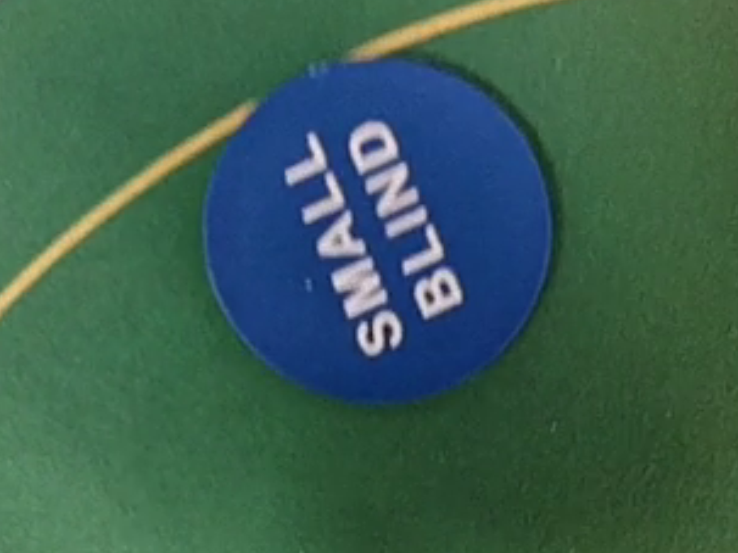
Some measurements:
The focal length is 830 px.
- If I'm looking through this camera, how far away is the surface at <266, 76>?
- 114 mm.
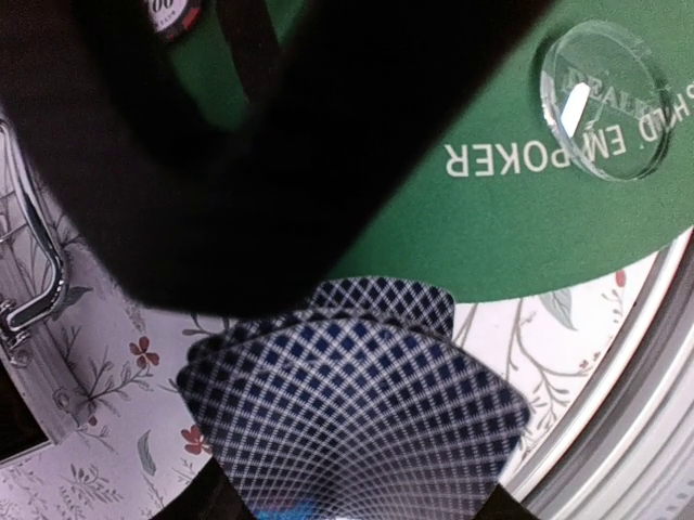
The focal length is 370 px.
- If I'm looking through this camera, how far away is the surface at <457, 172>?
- 115 mm.
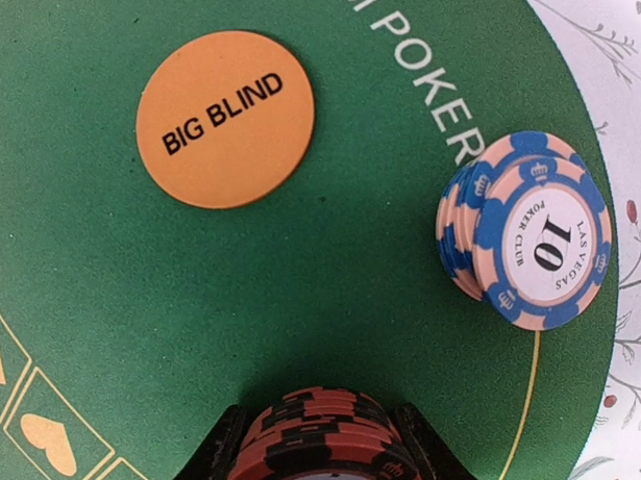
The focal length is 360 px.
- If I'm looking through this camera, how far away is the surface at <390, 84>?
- 86 mm.
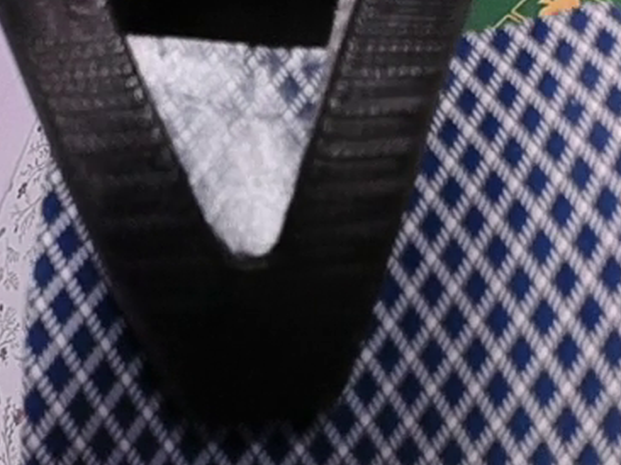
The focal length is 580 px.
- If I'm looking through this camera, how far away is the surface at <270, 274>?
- 47 mm.
